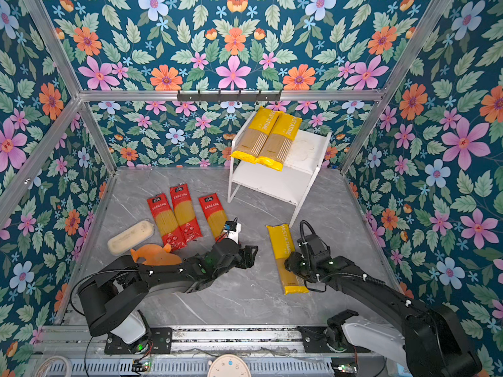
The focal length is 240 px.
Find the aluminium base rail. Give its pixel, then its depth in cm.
(192, 338), 77.1 cm
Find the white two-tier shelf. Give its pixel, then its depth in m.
(301, 169), 0.775 m
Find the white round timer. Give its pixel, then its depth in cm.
(229, 365), 69.5 cm
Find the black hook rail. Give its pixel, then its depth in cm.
(219, 97), 92.7 cm
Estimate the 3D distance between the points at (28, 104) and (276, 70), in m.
0.82
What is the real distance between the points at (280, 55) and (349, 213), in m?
0.71
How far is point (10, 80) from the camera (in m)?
0.67
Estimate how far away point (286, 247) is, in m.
0.93
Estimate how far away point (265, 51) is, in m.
0.83
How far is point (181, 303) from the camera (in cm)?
84.0
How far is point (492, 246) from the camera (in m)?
0.60
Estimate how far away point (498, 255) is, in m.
0.59
